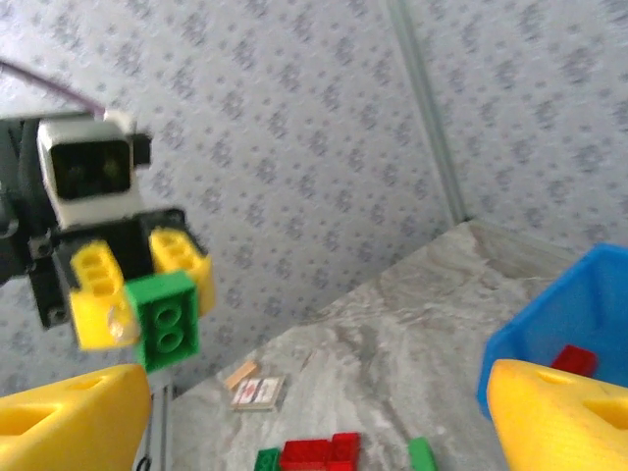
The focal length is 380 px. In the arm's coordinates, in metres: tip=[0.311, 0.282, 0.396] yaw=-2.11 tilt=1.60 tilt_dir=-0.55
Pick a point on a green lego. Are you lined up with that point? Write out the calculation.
Green lego: pixel (162, 298)
Where the gripper would land if it went straight down: below the picture
Offset right in the picture ≈ -0.087 m
Offset up in the picture ≈ 0.095 m
Picture right, in the arm's axes = (cos(yaw), sin(yaw)) = (cos(-2.11), sin(-2.11)) = (-0.513, -0.858)
Picture up, in the arm's axes = (-sin(yaw), cos(yaw)) = (0.858, -0.513)
Move = offset right · picture right + offset up · picture up = -0.087 · (-0.513, -0.858) + 0.095 · (0.858, -0.513) = (0.126, 0.026) m
New position = tip + move = (0.311, 0.282) + (0.126, 0.026) = (0.437, 0.308) m
Distance to move = √(0.126² + 0.026²) = 0.129 m
Lined up (within 0.02 m)? 0.129 ≥ 0.02, so no
